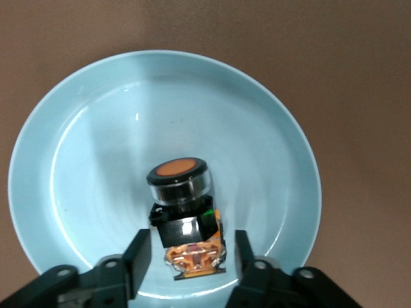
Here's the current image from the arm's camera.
Gripper needs to go left or right to reach the light blue plate at (96, 128)? Answer in a sentence.
Answer:
To grasp the light blue plate at (96, 128), the jaws have to slide left.
Which way is the orange switch at (183, 209) from the hand, and how far along each of the hand's axes? Answer in a sentence.
Answer:
The displacement from the fingertips to the orange switch at (183, 209) in the end-effector frame is 0.3 centimeters to the left, 3.5 centimeters up and 2.4 centimeters back.
gripper cam: up or down to line up with the light blue plate at (96, 128)? Answer in a sentence.
Answer:
In image space, the end effector points at the light blue plate at (96, 128) after moving up.
